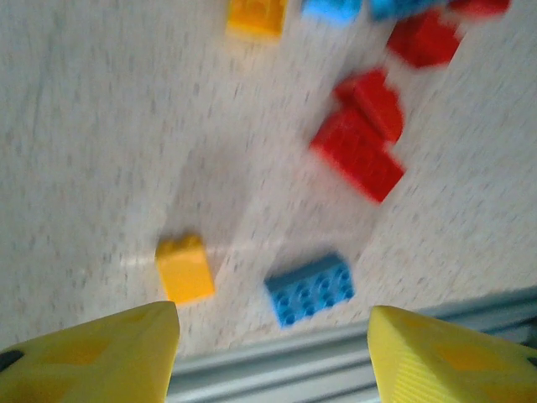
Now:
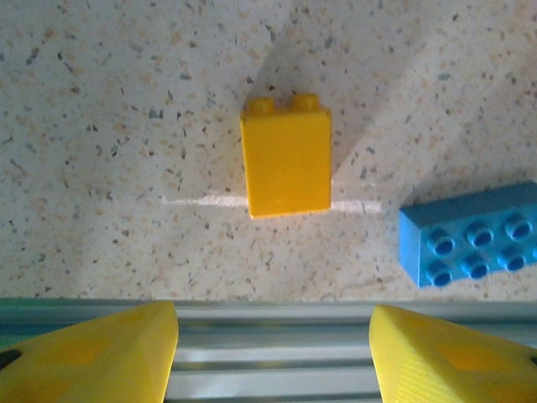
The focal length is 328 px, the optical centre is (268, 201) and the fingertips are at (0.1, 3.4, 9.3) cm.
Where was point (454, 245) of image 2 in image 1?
[290, 299]
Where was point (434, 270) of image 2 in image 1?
[285, 315]
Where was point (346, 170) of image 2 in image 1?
[225, 266]
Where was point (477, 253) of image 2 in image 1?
[308, 300]
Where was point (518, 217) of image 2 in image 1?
[323, 277]
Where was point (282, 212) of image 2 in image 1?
[190, 298]
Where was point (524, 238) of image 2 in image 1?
[329, 287]
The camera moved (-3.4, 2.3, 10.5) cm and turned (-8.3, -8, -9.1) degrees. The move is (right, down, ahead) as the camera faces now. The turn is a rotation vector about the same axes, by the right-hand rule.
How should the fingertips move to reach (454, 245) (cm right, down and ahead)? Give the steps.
Same point in image 1: (290, 299)
Lens distortion: small
Without the rotation = (290, 299) rotated by (8.3, 8, 9.1) degrees = (323, 256)
Parallax in x = 323 - 454 = -131 px
Pixels from centre = 323 - 268 = 55 px
Depth = (focal length * move right - pixels from centre * move ahead) / parallax = (328 * (-3.4) - 55 * 10.5) / (-131) = (-1115.2 - 577.5) / (-131) = -1692.7 / (-131) = 12.9 cm
Right of the camera = (x - centre x) * depth / focal length = (454 - 268) * 12.9 / 328 = 7.3 cm
Down from the camera = (y - centre y) * depth / focal length = (245 - 201) * 12.9 / 328 = 1.7 cm
Offset = (right, down, depth) - fingertips = (7.3, 1.7, 12.9) - (0.1, 3.4, 9.3) = (7.2, -1.7, 3.6) cm
Between the fingers? no
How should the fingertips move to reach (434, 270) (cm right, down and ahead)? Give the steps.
Same point in image 1: (285, 315)
Lens distortion: small
Without the rotation = (285, 315) rotated by (8.3, 8, 9.1) degrees = (316, 270)
Parallax in x = 316 - 434 = -118 px
Pixels from centre = 316 - 268 = 48 px
Depth = (focal length * move right - pixels from centre * move ahead) / parallax = (328 * (-3.4) - 48 * 10.5) / (-118) = (-1115.2 - 504) / (-118) = -1619.2 / (-118) = 13.7 cm
Right of the camera = (x - centre x) * depth / focal length = (434 - 268) * 13.7 / 328 = 6.9 cm
Down from the camera = (y - centre y) * depth / focal length = (270 - 201) * 13.7 / 328 = 2.9 cm
Offset = (right, down, depth) - fingertips = (6.9, 2.9, 13.7) - (0.1, 3.4, 9.3) = (6.8, -0.5, 4.4) cm
Between the fingers? no
